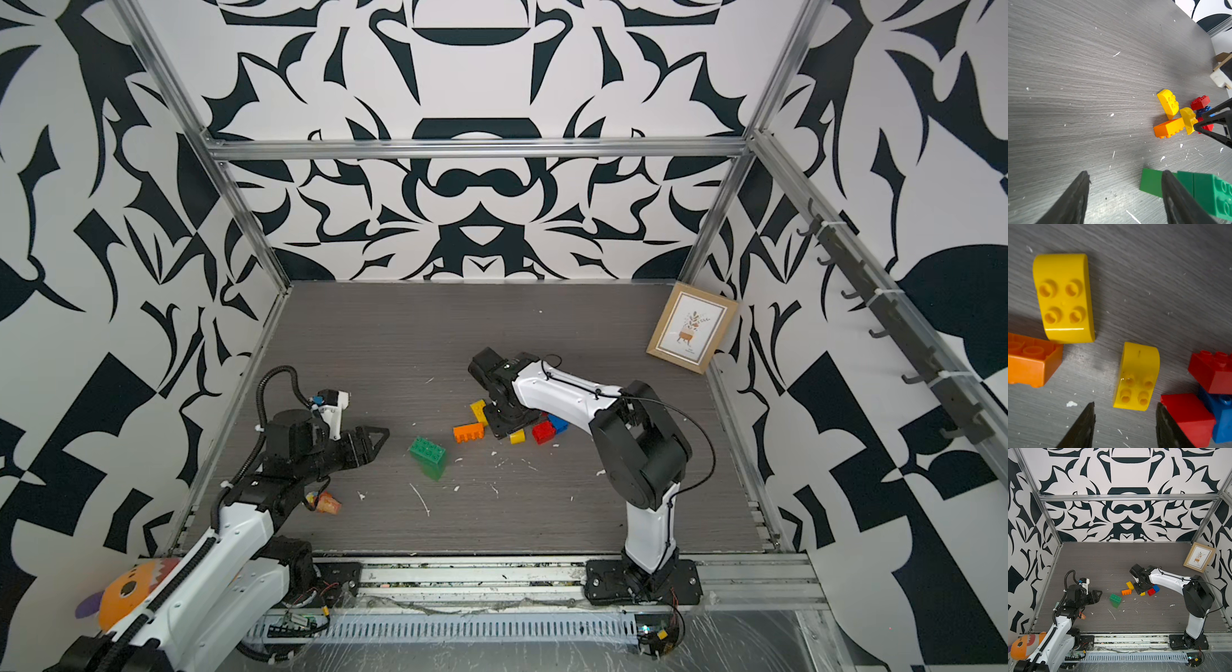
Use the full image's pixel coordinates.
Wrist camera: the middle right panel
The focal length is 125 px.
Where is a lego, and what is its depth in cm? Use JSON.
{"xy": [1137, 377], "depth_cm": 10.6}
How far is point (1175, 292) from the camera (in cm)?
10.5
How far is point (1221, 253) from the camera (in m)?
0.100
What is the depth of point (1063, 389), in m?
0.124
